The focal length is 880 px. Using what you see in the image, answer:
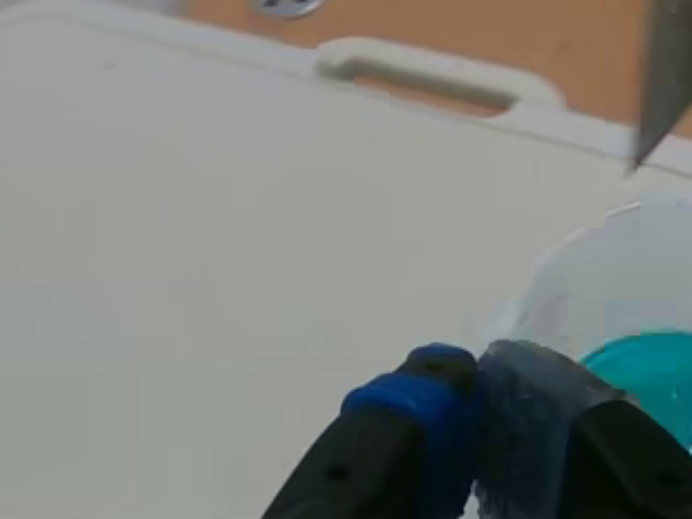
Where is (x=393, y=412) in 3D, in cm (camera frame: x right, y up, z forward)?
(0.5, -1.6, 8.8)

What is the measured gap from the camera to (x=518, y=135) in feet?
1.321

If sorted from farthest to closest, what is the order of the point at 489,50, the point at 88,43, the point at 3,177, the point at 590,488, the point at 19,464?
the point at 489,50
the point at 88,43
the point at 3,177
the point at 19,464
the point at 590,488

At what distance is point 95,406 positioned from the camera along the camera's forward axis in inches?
14.58

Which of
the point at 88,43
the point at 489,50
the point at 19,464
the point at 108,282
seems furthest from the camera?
the point at 489,50

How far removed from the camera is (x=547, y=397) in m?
0.090

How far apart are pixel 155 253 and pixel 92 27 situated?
181 mm

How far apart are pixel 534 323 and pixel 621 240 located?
0.037 metres

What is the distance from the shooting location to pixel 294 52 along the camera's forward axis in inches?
18.63

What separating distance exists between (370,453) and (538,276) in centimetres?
18.8

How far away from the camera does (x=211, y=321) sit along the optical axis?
15.05 inches

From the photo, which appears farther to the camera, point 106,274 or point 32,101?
point 32,101

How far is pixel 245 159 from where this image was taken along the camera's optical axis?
434 millimetres

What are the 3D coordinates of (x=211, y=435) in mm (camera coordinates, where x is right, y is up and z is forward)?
(-53, -70, 348)

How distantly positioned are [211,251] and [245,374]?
6.9cm

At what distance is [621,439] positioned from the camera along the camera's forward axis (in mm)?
80

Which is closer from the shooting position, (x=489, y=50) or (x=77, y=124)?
(x=77, y=124)

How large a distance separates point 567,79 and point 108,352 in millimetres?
475

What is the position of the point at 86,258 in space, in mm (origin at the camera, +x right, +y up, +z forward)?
(-121, 0, 422)

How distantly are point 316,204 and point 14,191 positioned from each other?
0.538 feet

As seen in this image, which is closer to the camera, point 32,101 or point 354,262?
point 354,262

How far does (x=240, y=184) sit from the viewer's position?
42.6 centimetres

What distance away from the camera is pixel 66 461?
357mm
